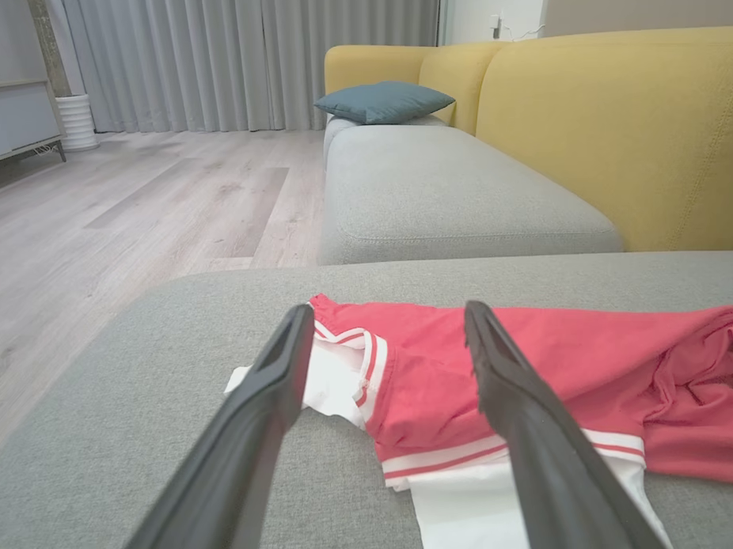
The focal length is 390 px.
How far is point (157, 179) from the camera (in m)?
2.124
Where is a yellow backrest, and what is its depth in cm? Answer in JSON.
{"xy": [688, 124], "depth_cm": 62.4}
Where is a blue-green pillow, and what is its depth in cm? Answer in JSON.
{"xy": [385, 103], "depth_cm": 163.8}
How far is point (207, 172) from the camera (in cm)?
223.1
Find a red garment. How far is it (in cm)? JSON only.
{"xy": [701, 384], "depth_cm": 27.4}
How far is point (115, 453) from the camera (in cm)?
25.6
